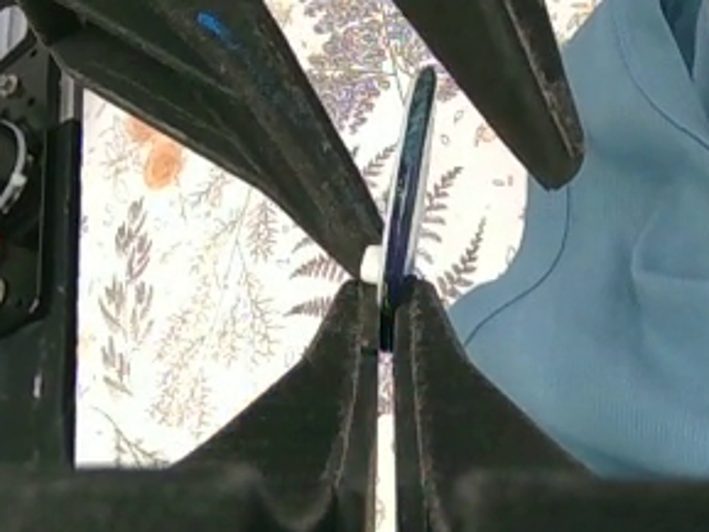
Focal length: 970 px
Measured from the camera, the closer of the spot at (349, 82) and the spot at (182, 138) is the spot at (182, 138).
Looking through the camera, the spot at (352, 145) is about 44.5 centimetres away.
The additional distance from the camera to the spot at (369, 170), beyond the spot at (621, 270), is 9.8 centimetres.
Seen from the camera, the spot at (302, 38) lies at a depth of 48.9 centimetres.
